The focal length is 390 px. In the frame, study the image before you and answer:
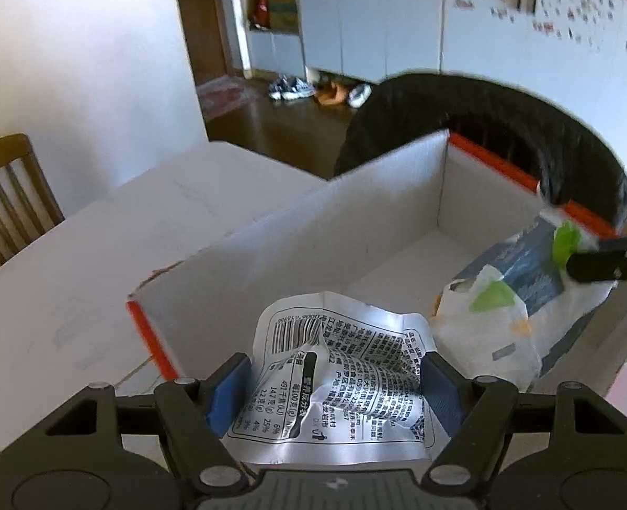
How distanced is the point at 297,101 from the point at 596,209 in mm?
2297

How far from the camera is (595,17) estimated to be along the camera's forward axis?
104.3 centimetres

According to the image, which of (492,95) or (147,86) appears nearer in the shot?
(492,95)

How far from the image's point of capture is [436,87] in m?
0.604

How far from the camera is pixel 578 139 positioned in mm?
476

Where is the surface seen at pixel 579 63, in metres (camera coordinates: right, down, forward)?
(1.099, -0.822, 1.225)

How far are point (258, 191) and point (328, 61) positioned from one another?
2.155 m

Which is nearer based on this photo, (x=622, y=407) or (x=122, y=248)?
(x=622, y=407)

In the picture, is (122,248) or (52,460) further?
(122,248)

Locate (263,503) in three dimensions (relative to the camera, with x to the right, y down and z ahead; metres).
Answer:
(-0.008, 0.039, 0.052)

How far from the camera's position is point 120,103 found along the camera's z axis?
1017mm

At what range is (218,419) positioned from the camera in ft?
0.342

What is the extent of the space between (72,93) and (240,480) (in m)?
1.179

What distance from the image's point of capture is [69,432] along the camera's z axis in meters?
0.072

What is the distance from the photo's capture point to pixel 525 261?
189 millimetres

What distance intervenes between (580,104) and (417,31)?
2.903ft

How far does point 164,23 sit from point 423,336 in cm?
121.3

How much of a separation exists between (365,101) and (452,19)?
131.2 cm

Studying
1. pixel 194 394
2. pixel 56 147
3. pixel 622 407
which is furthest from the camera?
pixel 56 147

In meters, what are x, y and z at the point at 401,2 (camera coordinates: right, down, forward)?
(0.425, -1.286, 1.664)

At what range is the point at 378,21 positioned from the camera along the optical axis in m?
1.836

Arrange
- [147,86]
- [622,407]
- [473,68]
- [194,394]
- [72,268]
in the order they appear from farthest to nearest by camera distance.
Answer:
1. [473,68]
2. [147,86]
3. [72,268]
4. [622,407]
5. [194,394]

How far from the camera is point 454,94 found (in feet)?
1.908
